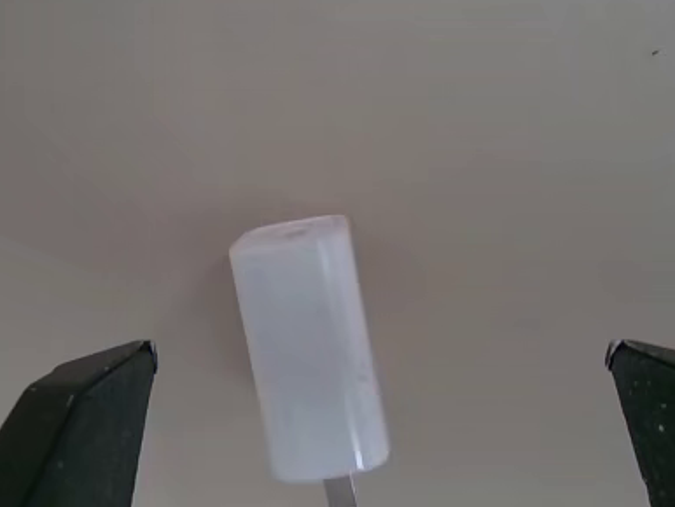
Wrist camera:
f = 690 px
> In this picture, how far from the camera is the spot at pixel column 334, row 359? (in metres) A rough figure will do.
0.13
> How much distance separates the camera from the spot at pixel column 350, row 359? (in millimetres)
133
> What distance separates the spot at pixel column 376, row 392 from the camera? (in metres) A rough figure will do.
0.14
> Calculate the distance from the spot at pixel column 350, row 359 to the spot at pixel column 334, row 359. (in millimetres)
3
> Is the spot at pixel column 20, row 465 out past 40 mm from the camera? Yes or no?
Yes.
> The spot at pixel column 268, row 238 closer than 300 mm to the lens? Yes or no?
Yes.
